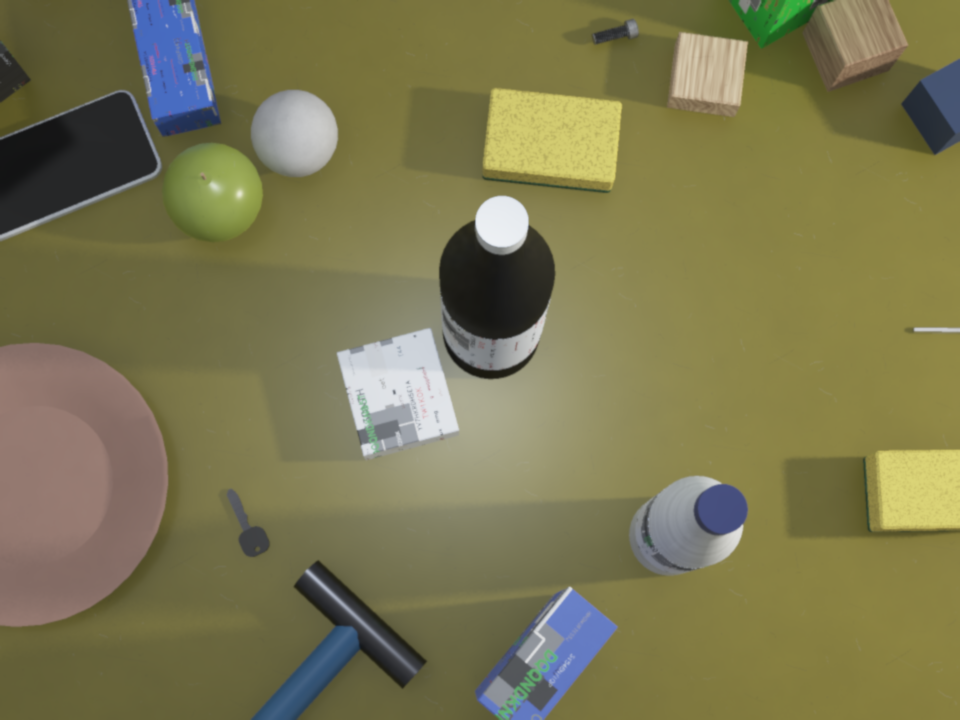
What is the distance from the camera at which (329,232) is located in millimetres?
1134

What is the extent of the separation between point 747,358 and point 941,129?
23.4 centimetres

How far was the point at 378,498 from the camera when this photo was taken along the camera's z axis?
3.593 ft

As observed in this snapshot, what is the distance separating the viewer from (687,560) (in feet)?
3.103

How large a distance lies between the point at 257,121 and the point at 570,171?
0.242 meters

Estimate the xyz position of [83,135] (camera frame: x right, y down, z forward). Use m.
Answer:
(-0.313, -0.177, 1.138)

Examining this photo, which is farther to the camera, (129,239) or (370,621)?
(129,239)

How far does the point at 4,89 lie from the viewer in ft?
3.734

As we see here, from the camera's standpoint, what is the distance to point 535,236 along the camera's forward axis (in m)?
0.926

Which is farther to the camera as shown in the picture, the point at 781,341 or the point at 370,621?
the point at 781,341

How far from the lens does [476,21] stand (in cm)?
117.0

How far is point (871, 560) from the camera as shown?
1091mm

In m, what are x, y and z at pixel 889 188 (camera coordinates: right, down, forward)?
(0.326, -0.137, 1.147)

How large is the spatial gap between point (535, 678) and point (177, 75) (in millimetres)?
539

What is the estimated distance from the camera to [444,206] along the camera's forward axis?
114.0 centimetres

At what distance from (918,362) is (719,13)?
324 millimetres
